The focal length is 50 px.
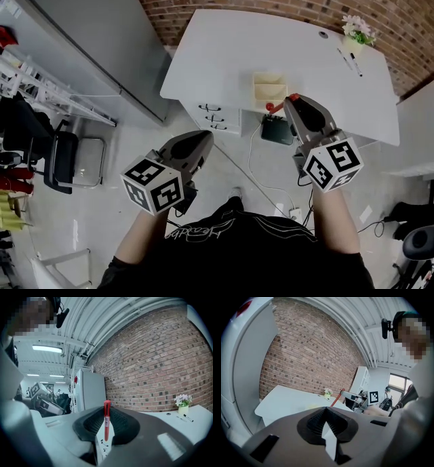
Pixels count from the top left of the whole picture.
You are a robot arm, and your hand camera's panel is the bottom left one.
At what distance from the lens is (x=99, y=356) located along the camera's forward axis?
1.526m

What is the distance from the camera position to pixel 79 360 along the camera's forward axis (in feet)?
6.873

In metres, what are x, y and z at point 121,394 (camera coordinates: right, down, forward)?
(0.276, 0.232, 0.875)

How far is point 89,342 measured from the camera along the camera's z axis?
1249 millimetres

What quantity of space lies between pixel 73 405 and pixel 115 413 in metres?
2.161

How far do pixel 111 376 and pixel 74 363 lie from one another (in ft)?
3.749

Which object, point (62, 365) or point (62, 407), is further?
point (62, 365)

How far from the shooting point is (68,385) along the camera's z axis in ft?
11.901

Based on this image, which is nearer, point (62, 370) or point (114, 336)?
point (114, 336)

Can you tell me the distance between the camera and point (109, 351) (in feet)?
3.866

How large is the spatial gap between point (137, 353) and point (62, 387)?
4.928 meters

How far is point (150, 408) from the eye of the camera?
50.0 centimetres

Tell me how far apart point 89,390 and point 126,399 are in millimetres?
669

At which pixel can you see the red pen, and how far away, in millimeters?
(107,419), 97 millimeters

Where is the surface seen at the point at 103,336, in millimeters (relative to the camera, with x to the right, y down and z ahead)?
(-85, -1251, 1101)

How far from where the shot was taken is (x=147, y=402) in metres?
0.544

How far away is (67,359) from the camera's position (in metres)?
2.283

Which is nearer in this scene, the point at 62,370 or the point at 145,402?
the point at 145,402
